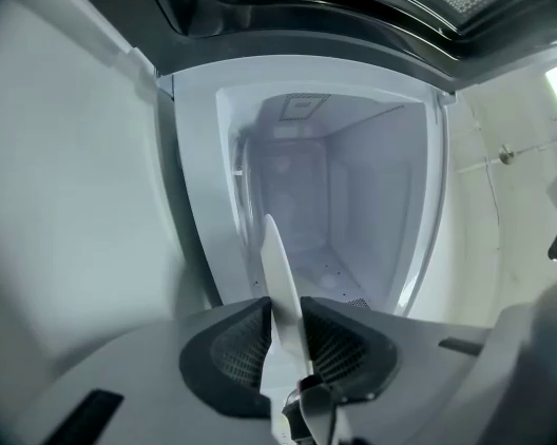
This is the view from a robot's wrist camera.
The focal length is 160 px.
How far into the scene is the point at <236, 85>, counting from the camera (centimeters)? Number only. 8.3
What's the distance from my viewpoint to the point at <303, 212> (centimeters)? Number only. 38.4
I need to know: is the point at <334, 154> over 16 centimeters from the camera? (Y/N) Y
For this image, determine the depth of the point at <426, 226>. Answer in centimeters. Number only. 13.1
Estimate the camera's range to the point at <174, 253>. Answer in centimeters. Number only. 10.5
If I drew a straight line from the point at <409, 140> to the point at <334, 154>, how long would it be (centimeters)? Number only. 19.9
